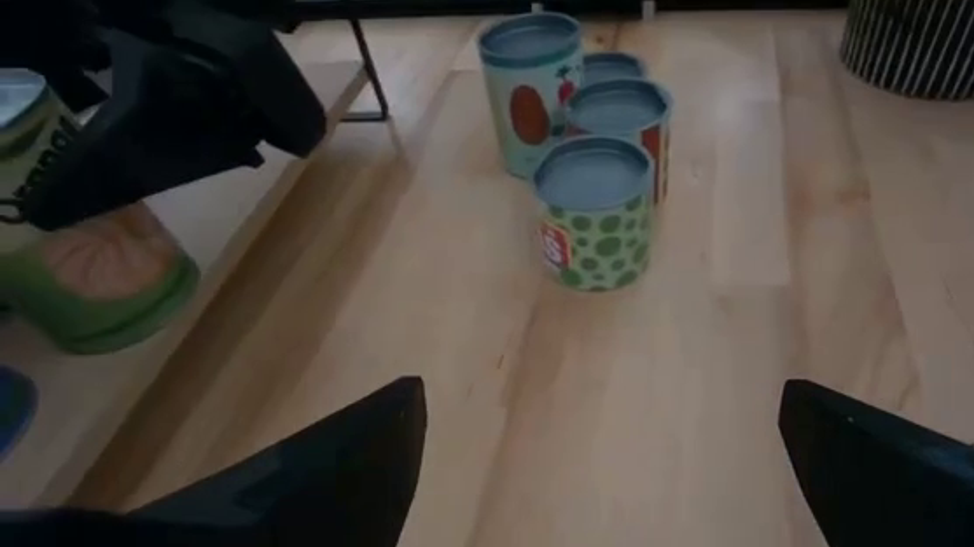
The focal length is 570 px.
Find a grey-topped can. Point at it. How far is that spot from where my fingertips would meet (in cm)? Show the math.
Where the fingertips would meet: at (616, 410), depth ≈ 11.0 cm
Grey-topped can: at (619, 107), depth ≈ 34.2 cm
Forward = object depth - fingertip depth = 34.2 - 11.0 = 23.2 cm
Right of the fingertips ≈ 2.4 cm
Down from the fingertips ≈ -14.3 cm
Total distance = √(forward² + right² + down²) = √(23.2² + 2.4² + (-14.3)²) = 27.4 cm
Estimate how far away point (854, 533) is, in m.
0.086
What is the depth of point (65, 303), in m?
0.249
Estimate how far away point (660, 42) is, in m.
0.510
